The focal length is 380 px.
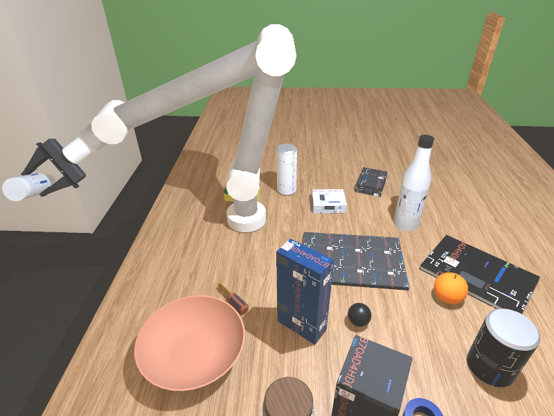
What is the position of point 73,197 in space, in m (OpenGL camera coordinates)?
(-1.009, 0.050, -1.909)

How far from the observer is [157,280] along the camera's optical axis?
0.805 metres

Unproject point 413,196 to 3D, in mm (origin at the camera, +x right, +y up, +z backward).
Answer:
(307, 26, -864)

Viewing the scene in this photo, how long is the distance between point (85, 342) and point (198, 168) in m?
0.611

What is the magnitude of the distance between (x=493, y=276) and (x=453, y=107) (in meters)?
0.939

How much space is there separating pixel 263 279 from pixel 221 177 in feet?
1.393

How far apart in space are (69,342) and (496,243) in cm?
153.6

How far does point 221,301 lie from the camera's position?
0.705 metres

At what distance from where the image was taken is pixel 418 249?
0.872m

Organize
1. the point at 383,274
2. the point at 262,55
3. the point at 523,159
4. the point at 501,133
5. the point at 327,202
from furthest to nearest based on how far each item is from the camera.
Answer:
the point at 501,133 > the point at 523,159 > the point at 327,202 > the point at 383,274 > the point at 262,55

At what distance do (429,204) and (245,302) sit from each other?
1.863 feet

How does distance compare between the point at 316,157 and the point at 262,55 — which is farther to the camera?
the point at 316,157

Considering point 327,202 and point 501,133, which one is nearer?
point 327,202

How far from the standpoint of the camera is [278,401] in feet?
1.516

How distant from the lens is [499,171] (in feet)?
3.721

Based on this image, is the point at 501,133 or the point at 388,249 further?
the point at 501,133

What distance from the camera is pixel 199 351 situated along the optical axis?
2.189 feet

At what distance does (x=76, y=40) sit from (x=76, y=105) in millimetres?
310

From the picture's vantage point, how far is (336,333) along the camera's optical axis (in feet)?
2.286

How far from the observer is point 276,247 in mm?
883

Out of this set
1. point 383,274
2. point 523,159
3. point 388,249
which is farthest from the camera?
point 523,159

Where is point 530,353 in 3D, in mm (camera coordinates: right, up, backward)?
(366, -210, -556)

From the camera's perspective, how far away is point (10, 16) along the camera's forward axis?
1.427 m
